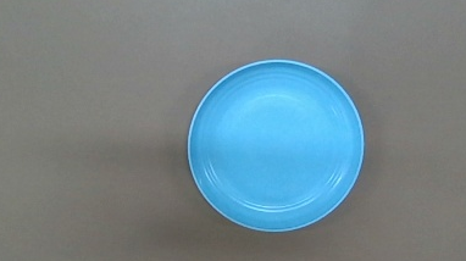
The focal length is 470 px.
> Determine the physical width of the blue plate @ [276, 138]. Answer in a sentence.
The blue plate @ [276, 138] is approximately 19.6 centimetres in width.
